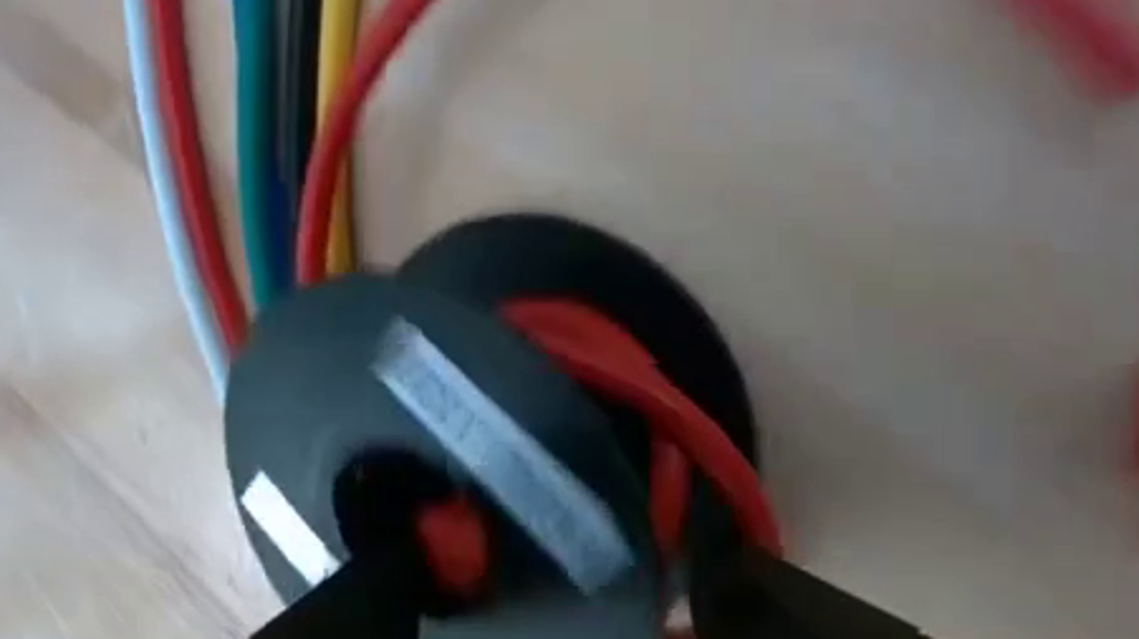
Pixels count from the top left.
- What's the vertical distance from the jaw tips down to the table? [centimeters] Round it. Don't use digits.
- two centimetres
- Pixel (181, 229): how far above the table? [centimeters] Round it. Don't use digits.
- zero centimetres
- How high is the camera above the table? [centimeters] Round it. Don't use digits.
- ten centimetres
